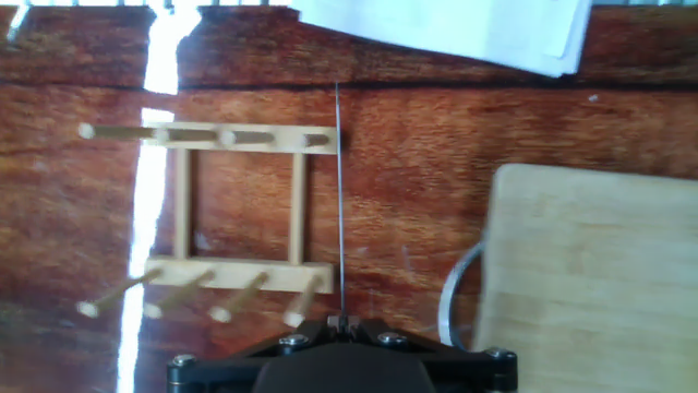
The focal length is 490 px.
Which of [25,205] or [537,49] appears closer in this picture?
[537,49]

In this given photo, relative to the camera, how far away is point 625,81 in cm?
37.2

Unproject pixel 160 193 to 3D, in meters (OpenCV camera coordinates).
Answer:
(-0.160, 0.001, 0.411)

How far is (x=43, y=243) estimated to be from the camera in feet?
1.393

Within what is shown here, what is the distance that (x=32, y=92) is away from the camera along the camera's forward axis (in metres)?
0.414

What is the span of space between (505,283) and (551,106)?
0.457 ft

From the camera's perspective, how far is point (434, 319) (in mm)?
399

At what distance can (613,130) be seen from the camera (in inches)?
14.79

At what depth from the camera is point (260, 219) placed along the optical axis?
1.333ft

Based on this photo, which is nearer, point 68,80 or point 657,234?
point 657,234

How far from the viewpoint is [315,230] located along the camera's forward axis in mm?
403

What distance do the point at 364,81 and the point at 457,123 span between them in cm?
8.0

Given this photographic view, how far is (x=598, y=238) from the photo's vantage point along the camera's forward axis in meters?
0.366

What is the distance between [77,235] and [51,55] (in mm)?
151

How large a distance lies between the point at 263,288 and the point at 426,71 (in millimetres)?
216

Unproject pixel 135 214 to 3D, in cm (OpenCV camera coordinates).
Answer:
(-18.2, 1.9, 41.5)

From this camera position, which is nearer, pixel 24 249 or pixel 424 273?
pixel 424 273

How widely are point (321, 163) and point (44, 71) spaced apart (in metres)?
0.244

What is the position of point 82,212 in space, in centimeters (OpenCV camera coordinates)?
(-22.9, 1.7, 41.9)

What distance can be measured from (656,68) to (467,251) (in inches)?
7.70

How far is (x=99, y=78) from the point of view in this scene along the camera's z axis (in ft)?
1.338
